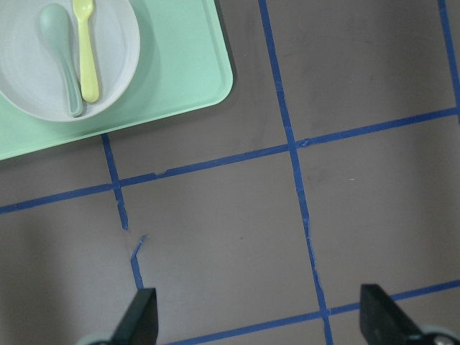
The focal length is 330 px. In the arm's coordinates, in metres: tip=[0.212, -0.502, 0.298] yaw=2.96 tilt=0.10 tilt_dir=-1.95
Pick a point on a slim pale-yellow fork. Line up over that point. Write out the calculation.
Slim pale-yellow fork: at (87, 66)
Spot straight below the gripper: (238, 215)
Gap right in the picture ≈ -0.189 m
Gap up in the picture ≈ 0.200 m
Picture right, in the arm's axes = (cos(yaw), sin(yaw)) = (cos(2.96), sin(2.96)) = (-0.984, 0.181)
Picture up, in the arm's axes = (-sin(yaw), cos(yaw)) = (-0.181, -0.984)
Move = gap right × picture right + gap up × picture up = -0.189 × (-0.984, 0.181) + 0.200 × (-0.181, -0.984) = (0.150, -0.231) m
New position = tip + move = (0.212, -0.502) + (0.150, -0.231) = (0.362, -0.733) m
Distance to move = √(0.150² + (-0.231)²) = 0.275 m
Lined up to begin with (within 0.02 m)? 0.275 ≥ 0.02, so no
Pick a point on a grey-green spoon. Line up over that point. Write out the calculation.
Grey-green spoon: at (53, 17)
Spot straight below the gripper: (238, 215)
Gap right in the picture ≈ -0.228 m
Gap up in the picture ≈ 0.261 m
Picture right, in the arm's axes = (cos(yaw), sin(yaw)) = (cos(2.96), sin(2.96)) = (-0.984, 0.181)
Picture up, in the arm's axes = (-sin(yaw), cos(yaw)) = (-0.181, -0.984)
Move = gap right × picture right + gap up × picture up = -0.228 × (-0.984, 0.181) + 0.261 × (-0.181, -0.984) = (0.177, -0.298) m
New position = tip + move = (0.212, -0.502) + (0.177, -0.298) = (0.389, -0.800) m
Distance to move = √(0.177² + (-0.298)²) = 0.347 m
Lined up to begin with (within 0.02 m)? 0.347 ≥ 0.02, so no
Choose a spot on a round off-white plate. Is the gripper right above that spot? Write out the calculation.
Round off-white plate: at (31, 77)
Spot straight below the gripper: (238, 215)
Gap right in the picture ≈ -0.267 m
Gap up in the picture ≈ 0.191 m
Picture right, in the arm's axes = (cos(yaw), sin(yaw)) = (cos(2.96), sin(2.96)) = (-0.984, 0.181)
Picture up, in the arm's axes = (-sin(yaw), cos(yaw)) = (-0.181, -0.984)
Move = gap right × picture right + gap up × picture up = -0.267 × (-0.984, 0.181) + 0.191 × (-0.181, -0.984) = (0.228, -0.236) m
New position = tip + move = (0.212, -0.502) + (0.228, -0.236) = (0.440, -0.738) m
Distance to move = √(0.228² + (-0.236)²) = 0.328 m
Lined up (within 0.02 m)? 0.328 ≥ 0.02, so no
